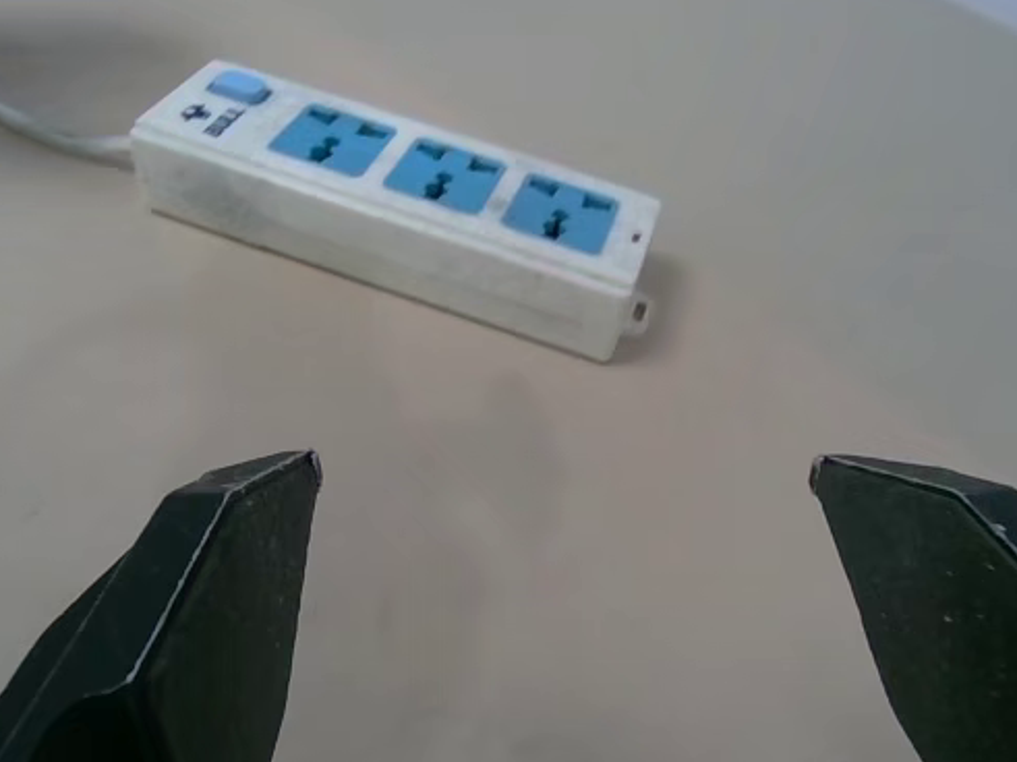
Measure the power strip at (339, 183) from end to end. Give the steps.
Physical size ≈ 17.2 cm
Opposite edges: (141, 117), (636, 282)
Apparent size = √((636 - 141)² + (282 - 117)²) = 522 px
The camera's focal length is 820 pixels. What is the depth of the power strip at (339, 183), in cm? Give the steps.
Depth = focal length × physical size / apparent size = 820 × 17.2 / 522 = 27.0 cm
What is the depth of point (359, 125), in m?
0.288
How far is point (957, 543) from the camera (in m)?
0.074
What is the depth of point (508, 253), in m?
0.261
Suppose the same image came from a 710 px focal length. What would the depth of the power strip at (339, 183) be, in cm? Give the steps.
Depth = focal length × physical size / apparent size = 710 × 17.2 / 522 = 23.4 cm
